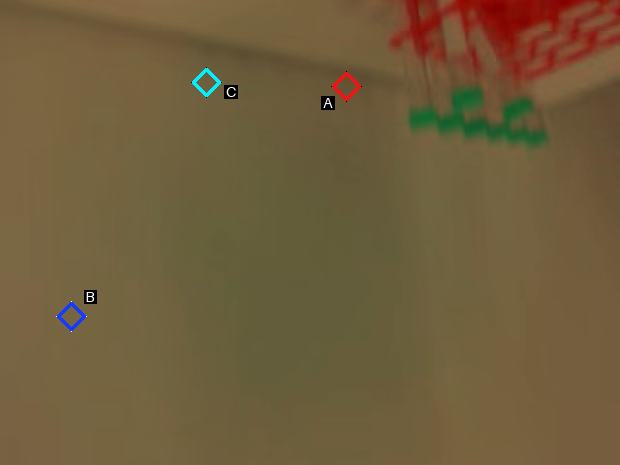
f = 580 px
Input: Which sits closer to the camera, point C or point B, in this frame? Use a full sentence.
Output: Looking at point C and point B, the camera sits closer to point B.
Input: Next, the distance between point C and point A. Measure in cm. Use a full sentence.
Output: As the crow flies, point C to point A is 17.0 centimetres.
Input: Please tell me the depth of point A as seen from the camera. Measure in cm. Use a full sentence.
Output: The distance between the camera and point A comes out to 62.5 centimetres.
